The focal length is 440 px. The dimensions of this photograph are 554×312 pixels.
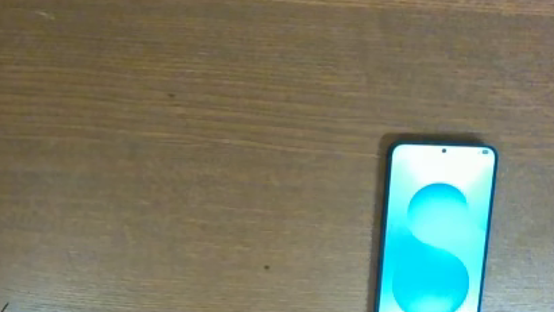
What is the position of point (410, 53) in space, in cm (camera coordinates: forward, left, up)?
(33.0, -9.4, 7.3)

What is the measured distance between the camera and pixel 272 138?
1.066 feet

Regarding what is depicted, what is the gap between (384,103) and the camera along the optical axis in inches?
13.00

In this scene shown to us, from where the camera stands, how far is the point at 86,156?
0.315 metres

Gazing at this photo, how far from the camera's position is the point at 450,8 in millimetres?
331

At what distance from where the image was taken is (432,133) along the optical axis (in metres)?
0.334

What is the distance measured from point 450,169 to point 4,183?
13.01 inches

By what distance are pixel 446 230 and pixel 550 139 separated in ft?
0.329

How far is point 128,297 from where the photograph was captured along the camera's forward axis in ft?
1.057

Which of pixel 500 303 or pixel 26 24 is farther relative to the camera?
pixel 500 303

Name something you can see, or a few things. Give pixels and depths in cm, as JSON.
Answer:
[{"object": "phone", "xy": [436, 247], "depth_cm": 32.9}]

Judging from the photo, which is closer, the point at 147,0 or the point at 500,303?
the point at 147,0

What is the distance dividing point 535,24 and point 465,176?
4.62 inches

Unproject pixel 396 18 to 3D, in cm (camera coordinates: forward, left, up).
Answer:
(32.8, -8.4, 9.7)

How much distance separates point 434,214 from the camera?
1.077ft

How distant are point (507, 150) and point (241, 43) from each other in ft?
0.685

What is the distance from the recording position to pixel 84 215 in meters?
0.317
